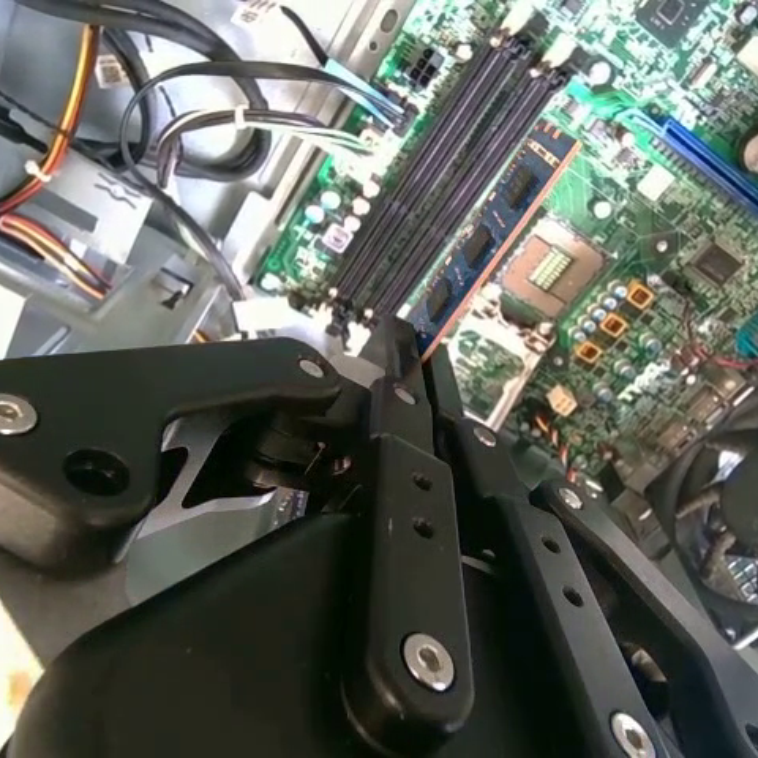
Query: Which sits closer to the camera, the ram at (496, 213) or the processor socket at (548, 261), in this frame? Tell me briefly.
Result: The ram.
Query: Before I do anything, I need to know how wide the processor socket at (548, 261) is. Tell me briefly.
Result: Roughly 36 millimetres.
